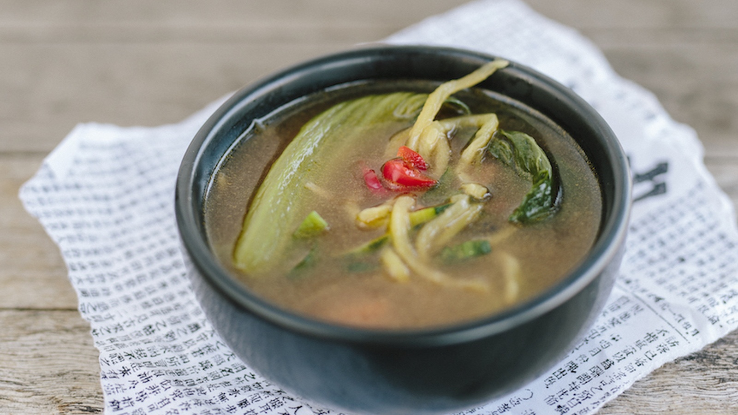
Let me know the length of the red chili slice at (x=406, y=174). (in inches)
0.8 inches.
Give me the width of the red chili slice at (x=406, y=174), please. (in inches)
0.5 inches.
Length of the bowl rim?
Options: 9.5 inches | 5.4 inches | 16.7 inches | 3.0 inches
5.4 inches
